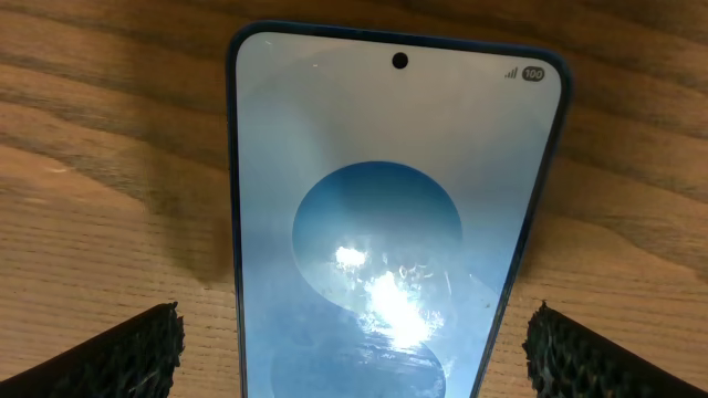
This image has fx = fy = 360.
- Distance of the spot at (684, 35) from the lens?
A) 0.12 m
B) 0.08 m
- B) 0.08 m
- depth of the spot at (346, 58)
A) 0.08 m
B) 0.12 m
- A) 0.08 m
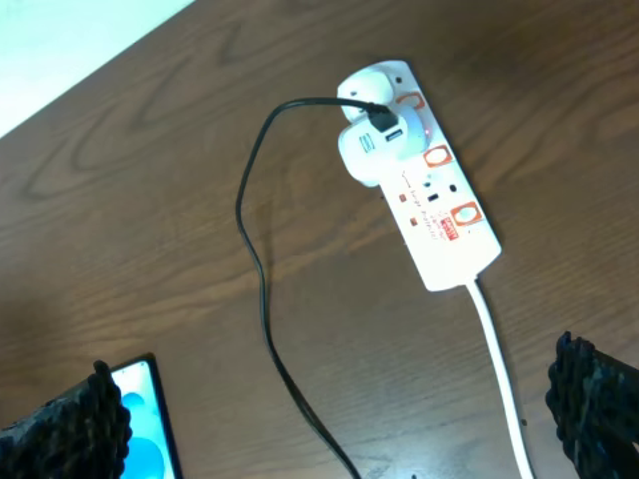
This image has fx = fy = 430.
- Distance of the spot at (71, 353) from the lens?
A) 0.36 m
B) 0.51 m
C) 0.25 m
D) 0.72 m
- B) 0.51 m
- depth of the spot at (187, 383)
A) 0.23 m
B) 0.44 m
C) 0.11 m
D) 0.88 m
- B) 0.44 m
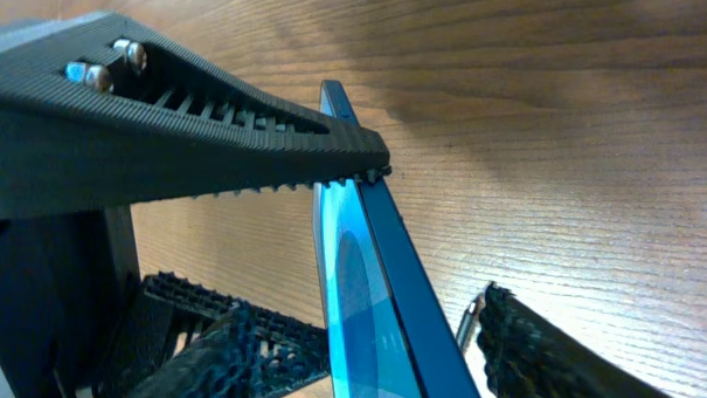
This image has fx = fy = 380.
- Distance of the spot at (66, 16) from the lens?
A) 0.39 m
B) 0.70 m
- B) 0.70 m
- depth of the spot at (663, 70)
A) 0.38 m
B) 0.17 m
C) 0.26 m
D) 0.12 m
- B) 0.17 m
